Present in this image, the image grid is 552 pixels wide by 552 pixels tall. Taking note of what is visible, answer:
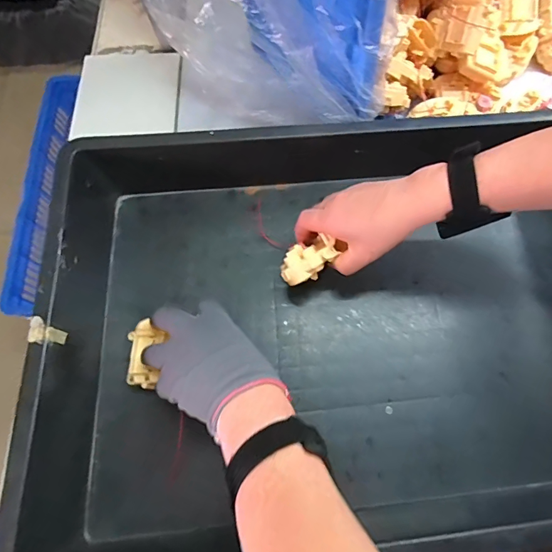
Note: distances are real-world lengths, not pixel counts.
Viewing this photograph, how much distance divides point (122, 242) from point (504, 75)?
0.580 metres

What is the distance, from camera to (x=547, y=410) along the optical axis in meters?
0.393

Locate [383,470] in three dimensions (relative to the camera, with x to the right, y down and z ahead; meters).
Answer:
(0.109, 0.192, 0.386)

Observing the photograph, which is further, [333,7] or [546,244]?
[546,244]

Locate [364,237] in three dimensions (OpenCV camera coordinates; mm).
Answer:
(84, -37, 356)

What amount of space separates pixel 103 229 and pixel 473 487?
0.504 meters

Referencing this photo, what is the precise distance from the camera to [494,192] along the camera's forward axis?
293 mm

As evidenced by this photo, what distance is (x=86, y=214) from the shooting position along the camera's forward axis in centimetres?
50.6

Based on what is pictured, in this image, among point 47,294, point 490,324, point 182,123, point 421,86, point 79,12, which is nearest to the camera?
point 47,294

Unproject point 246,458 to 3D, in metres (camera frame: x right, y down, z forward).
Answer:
(-0.016, 0.115, 0.258)

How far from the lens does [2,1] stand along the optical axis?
4.560 feet

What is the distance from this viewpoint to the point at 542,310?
16.76 inches

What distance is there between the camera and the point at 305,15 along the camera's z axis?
0.383 m

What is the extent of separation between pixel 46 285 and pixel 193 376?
0.569 feet

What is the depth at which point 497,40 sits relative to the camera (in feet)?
1.608

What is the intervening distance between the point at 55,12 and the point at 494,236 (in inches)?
67.09

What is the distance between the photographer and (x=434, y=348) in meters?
0.427

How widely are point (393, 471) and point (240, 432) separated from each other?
19.8 cm

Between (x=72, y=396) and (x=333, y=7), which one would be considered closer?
(x=333, y=7)

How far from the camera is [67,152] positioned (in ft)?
1.434

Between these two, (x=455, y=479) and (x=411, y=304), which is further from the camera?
(x=411, y=304)

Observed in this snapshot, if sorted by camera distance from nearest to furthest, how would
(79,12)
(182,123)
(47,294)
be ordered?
(47,294) → (182,123) → (79,12)

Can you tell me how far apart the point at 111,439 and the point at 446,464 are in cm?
33.4
